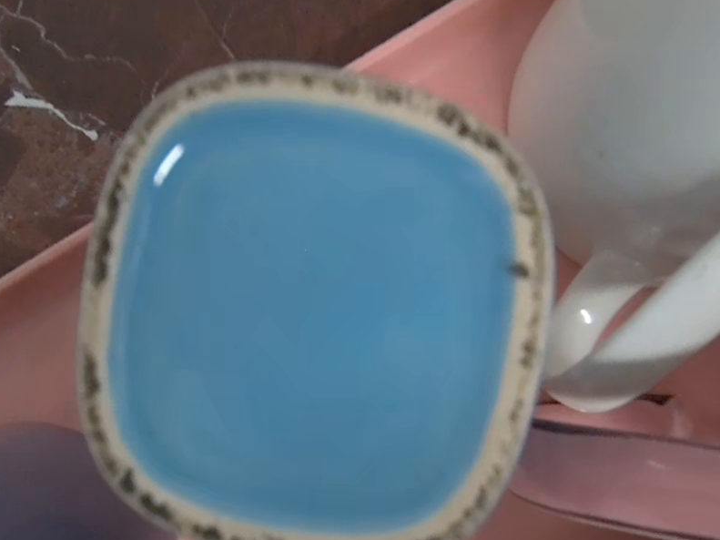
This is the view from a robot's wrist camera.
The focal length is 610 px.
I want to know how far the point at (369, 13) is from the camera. Its depth is about 7.0 inches.
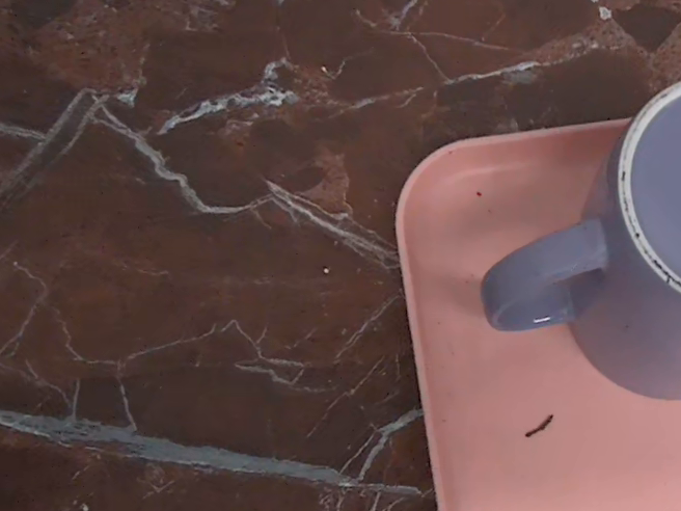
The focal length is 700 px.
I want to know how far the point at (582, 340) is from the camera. Its depth is about 10.3 inches.
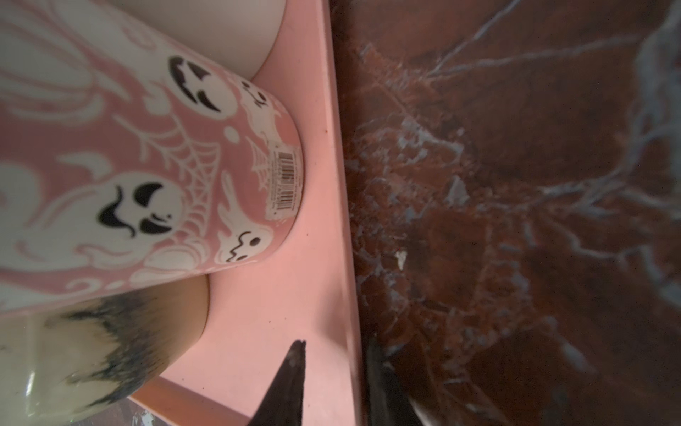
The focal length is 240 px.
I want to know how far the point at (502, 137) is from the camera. Its depth is about 2.9 inches.
